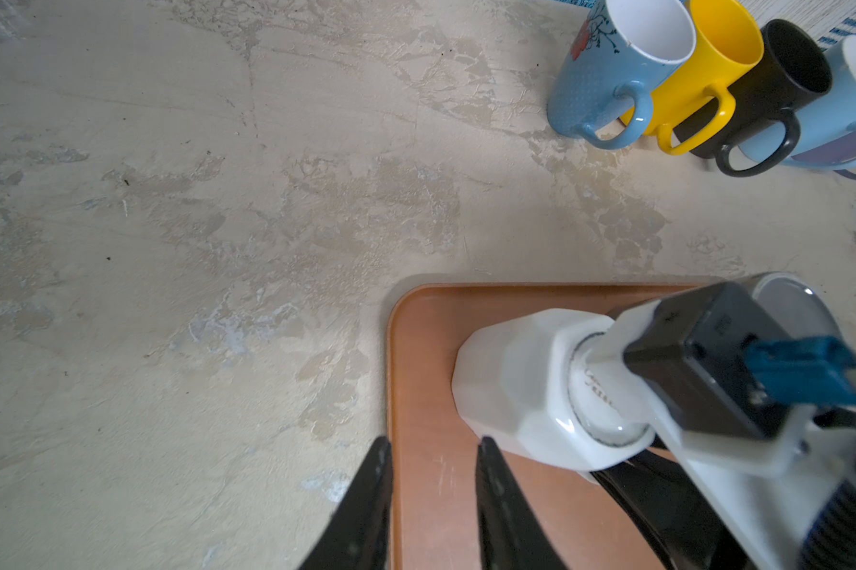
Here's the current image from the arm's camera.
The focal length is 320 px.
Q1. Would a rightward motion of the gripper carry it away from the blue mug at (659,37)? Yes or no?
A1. no

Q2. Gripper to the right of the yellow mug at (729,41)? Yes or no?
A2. no

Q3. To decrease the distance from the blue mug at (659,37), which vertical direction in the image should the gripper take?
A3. up

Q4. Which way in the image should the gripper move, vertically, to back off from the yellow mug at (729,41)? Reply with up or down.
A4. down

